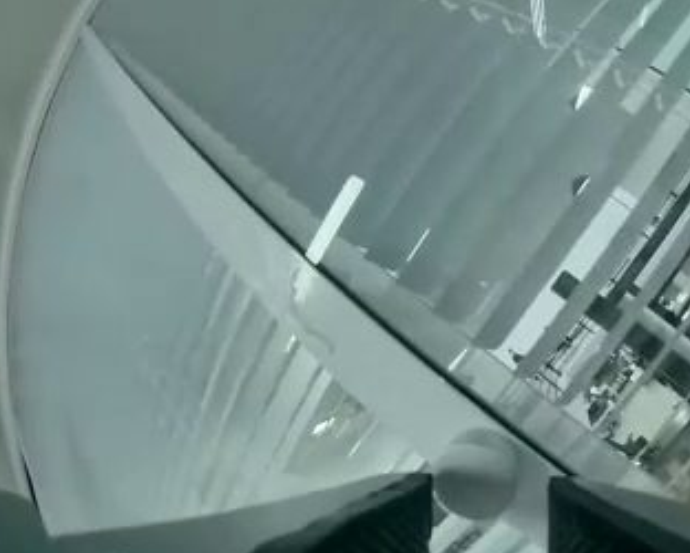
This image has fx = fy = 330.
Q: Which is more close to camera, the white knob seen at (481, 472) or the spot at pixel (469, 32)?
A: white knob seen at (481, 472)
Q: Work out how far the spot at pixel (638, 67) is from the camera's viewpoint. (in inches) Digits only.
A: 3.9
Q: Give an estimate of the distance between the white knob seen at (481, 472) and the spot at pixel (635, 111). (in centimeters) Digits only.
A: 16.6
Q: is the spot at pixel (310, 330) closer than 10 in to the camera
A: yes
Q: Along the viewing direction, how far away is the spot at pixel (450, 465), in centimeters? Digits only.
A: 10.6
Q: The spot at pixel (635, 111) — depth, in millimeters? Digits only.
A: 100
